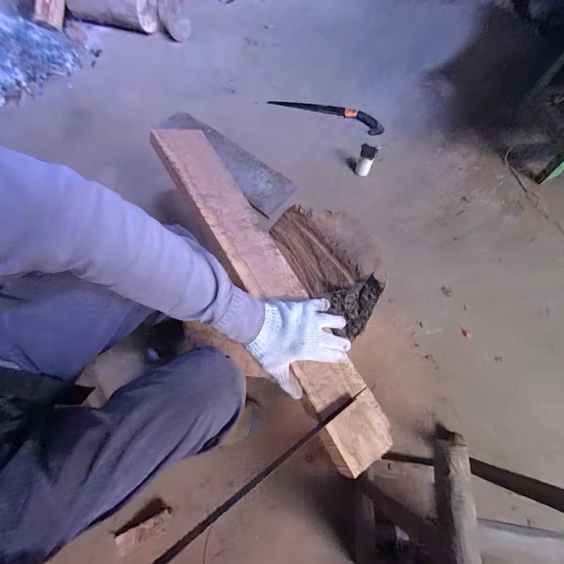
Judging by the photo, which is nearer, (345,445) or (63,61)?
(345,445)

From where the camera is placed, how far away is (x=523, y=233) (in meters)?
0.904

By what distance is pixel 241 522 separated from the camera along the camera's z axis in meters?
0.653

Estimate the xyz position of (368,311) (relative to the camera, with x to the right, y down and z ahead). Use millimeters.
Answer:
(154, 53, 461)

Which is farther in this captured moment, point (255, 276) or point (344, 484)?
point (344, 484)

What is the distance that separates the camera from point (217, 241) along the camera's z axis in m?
0.481

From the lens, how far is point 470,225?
36.80 inches

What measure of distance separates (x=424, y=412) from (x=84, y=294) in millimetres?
821

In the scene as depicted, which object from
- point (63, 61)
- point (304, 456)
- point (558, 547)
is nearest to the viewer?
point (558, 547)

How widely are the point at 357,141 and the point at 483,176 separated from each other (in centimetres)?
50.7

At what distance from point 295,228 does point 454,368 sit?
2.065ft

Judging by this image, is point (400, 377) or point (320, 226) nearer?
point (320, 226)

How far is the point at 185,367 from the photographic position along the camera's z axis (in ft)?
1.034

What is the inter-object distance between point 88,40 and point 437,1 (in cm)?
206.4

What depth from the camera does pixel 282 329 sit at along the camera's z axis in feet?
1.296

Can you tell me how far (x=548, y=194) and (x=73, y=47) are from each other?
2.360 meters

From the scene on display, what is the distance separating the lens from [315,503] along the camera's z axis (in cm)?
64.3

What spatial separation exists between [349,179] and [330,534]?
1.123 metres

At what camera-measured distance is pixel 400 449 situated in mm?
676

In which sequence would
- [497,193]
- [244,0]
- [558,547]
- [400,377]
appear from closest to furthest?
1. [558,547]
2. [400,377]
3. [497,193]
4. [244,0]

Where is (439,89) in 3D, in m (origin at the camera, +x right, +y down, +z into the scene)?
(0.692, -0.848, 1.140)

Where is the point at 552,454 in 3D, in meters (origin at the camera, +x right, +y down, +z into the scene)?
(0.640, 0.409, 0.614)

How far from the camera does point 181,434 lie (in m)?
0.287
